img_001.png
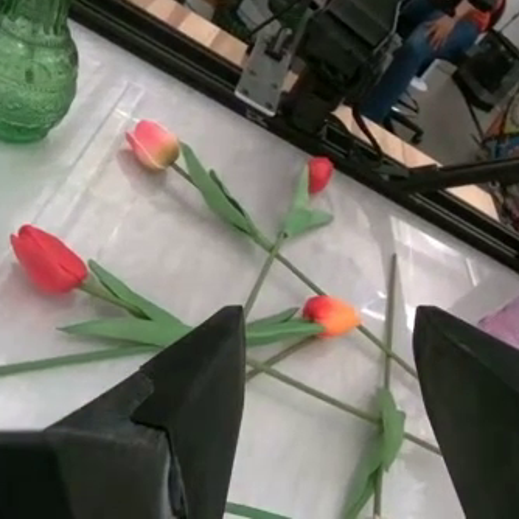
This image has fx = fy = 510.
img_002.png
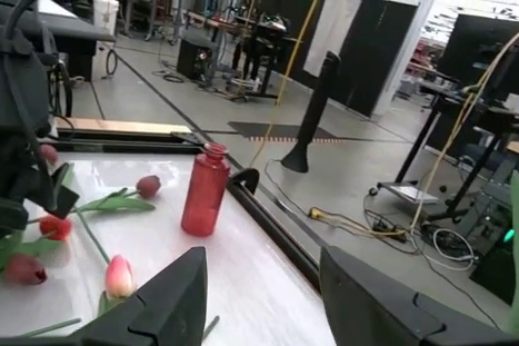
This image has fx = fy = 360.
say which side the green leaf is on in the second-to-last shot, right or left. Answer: left
